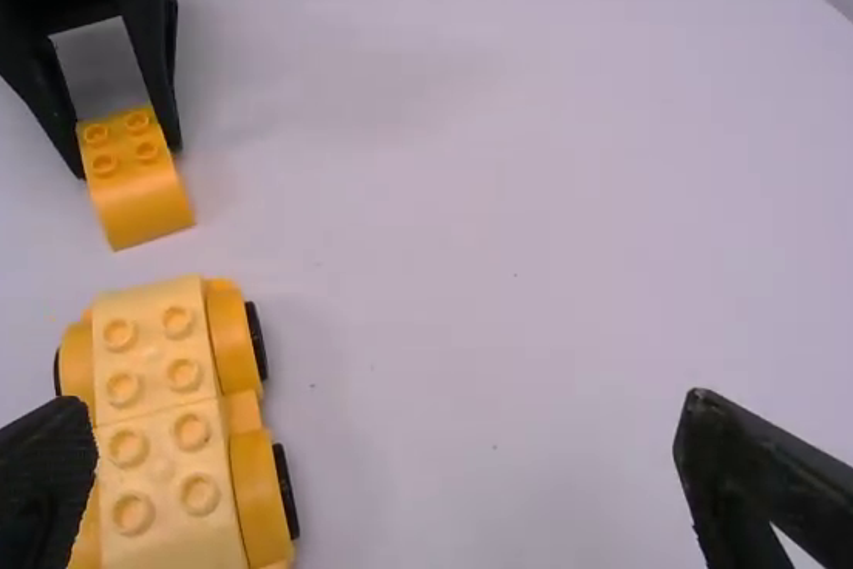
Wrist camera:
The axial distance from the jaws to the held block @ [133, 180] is 13.9cm.
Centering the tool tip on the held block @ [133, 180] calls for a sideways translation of 9.4cm left.
